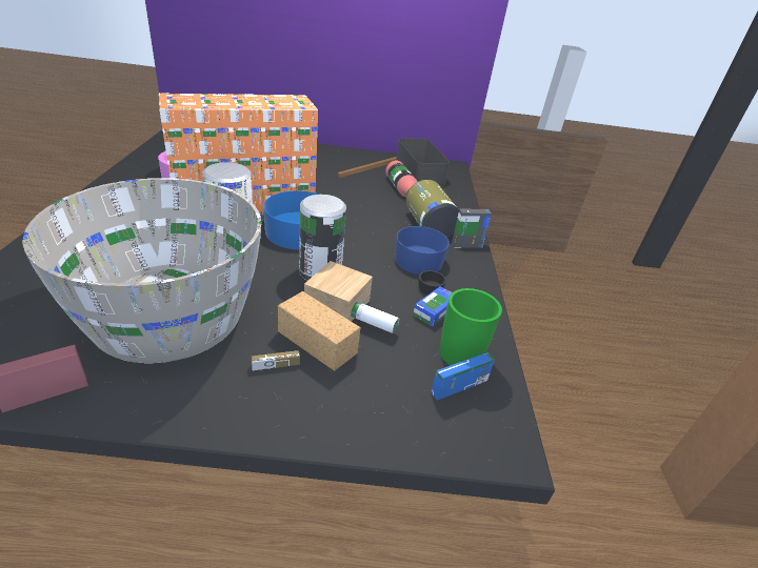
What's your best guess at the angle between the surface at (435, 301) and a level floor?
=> roughly 0°
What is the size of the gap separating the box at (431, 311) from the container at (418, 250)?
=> roughly 5.9 cm
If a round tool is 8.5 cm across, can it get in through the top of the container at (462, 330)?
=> no
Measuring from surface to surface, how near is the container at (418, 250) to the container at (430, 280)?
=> roughly 1.4 cm
